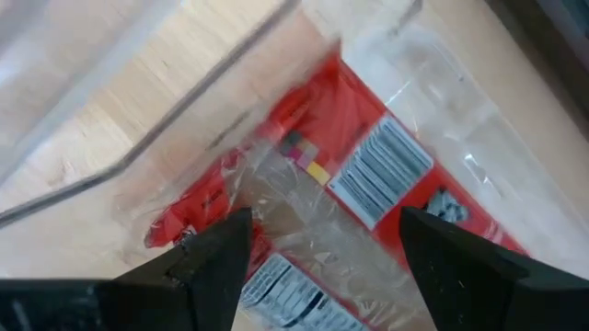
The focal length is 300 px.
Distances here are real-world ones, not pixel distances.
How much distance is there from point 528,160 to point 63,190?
17.3 centimetres

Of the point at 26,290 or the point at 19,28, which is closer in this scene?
the point at 26,290

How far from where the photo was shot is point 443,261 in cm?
7.9

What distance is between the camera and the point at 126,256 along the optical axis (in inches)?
4.61

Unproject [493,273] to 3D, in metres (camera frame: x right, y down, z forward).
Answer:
(0.041, 0.022, 0.062)

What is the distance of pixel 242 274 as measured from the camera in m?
0.09

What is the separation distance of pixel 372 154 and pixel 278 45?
0.05 m

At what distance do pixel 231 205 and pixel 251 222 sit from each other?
0.043 feet

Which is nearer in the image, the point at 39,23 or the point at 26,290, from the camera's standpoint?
the point at 26,290

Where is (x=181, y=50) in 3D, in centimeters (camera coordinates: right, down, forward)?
(-3.9, -4.0, 10.1)

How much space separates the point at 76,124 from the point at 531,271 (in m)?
0.14

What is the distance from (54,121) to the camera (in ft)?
0.35

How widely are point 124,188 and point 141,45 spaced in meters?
0.05

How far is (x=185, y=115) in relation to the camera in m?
0.10

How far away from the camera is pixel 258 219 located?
9.6 cm

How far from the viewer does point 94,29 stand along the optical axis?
99 millimetres

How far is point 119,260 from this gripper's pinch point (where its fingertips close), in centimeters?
8.4

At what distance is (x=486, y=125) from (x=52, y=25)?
0.15 m

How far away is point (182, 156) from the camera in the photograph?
0.356ft

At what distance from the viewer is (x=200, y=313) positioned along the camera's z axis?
0.06m

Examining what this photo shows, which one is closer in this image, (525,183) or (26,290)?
(26,290)

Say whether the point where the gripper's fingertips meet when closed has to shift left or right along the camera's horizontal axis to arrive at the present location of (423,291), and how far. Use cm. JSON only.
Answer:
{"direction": "right", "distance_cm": 2.8}

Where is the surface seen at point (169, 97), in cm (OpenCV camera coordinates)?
(-4.4, -2.5, 10.4)

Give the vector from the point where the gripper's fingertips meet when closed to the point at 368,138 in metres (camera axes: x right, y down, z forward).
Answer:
(0.011, -0.027, -0.021)

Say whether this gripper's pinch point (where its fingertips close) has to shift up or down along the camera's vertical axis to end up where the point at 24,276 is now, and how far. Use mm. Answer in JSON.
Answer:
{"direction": "down", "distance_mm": 26}
